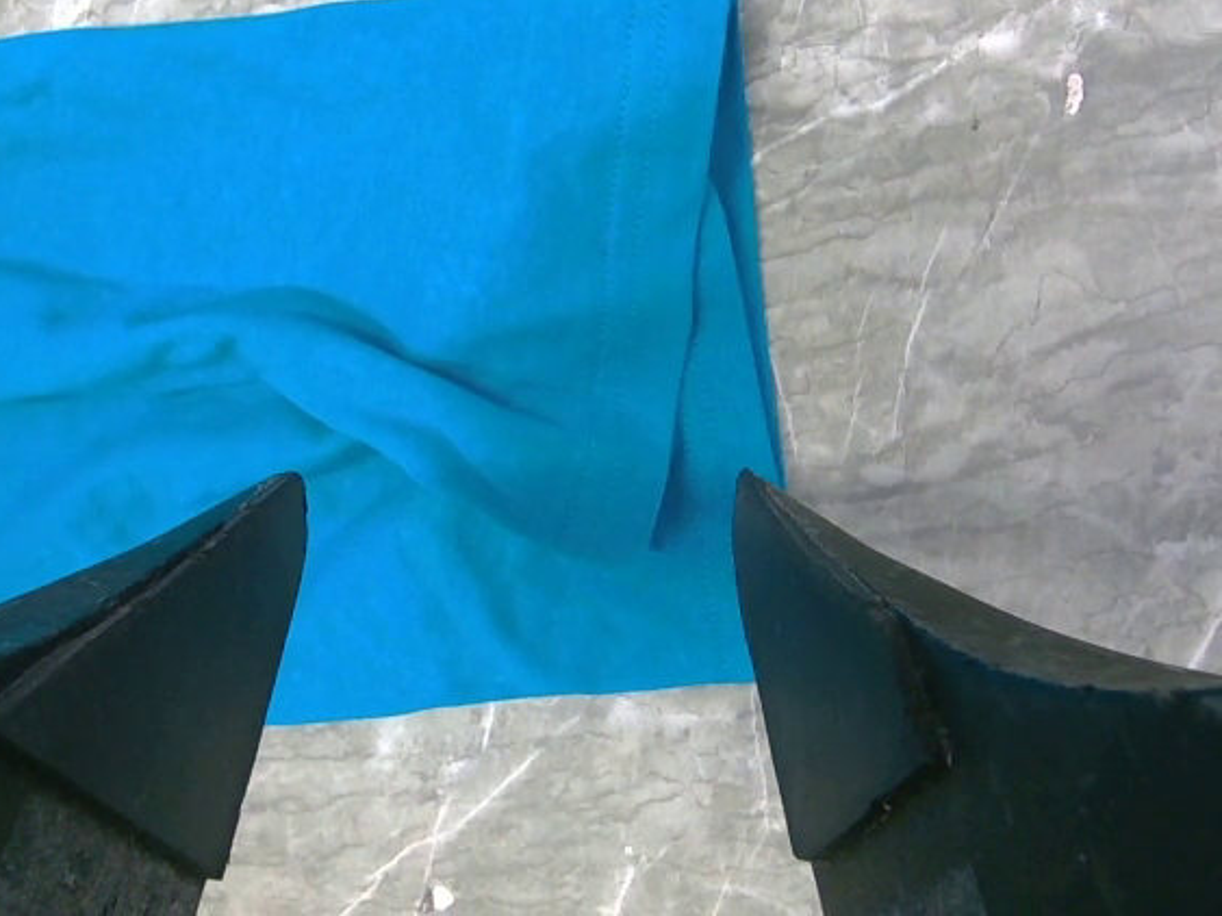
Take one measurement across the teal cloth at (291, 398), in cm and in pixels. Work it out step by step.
Real size: about 19.1 cm
Opposite edges: (256, 17), (322, 719)
Apparent size = sqrt((322 - 256)^2 + (719 - 17)^2) = 705 px
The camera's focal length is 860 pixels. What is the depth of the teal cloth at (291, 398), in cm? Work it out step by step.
Depth = focal length * real size / apparent size = 860 * 19.1 / 705 = 23.3 cm
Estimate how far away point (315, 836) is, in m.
0.248
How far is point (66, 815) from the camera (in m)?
0.076
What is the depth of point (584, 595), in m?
0.215
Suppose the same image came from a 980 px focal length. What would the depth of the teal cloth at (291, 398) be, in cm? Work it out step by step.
Depth = focal length * real size / apparent size = 980 * 19.1 / 705 = 26.6 cm
